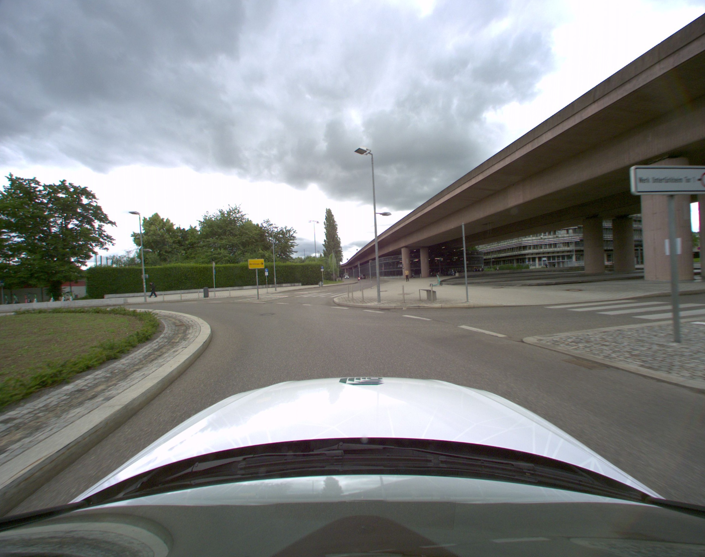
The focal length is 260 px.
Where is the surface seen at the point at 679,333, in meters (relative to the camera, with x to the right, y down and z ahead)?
(6.72, 1.11, 5.30)

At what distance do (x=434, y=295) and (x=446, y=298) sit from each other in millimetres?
2148

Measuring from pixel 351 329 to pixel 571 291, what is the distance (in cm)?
1307

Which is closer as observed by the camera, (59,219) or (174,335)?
(174,335)

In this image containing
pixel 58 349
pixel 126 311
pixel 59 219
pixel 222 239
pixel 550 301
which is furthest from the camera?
pixel 222 239

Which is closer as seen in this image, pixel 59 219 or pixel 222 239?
pixel 59 219

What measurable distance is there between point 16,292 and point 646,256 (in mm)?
64369

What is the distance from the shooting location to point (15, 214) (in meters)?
29.2

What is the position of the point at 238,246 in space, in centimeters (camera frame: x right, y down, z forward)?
(-1943, -544, 4545)

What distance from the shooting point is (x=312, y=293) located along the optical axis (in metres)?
29.1

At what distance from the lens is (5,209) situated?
27454mm

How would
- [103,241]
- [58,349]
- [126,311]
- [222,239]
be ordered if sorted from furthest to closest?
[222,239], [103,241], [126,311], [58,349]

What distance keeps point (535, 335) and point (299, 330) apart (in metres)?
6.29

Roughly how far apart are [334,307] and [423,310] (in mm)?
5425

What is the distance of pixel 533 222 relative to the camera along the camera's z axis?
43377 millimetres

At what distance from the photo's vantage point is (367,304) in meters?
14.1

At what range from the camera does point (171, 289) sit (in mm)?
36633

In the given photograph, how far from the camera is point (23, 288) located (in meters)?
30.1

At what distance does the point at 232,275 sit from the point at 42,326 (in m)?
30.8

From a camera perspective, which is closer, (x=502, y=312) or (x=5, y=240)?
(x=502, y=312)

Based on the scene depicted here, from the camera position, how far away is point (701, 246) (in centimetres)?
1760

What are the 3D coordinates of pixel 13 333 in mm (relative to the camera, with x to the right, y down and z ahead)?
(-10639, 1707, 8499)

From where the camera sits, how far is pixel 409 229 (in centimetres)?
5351
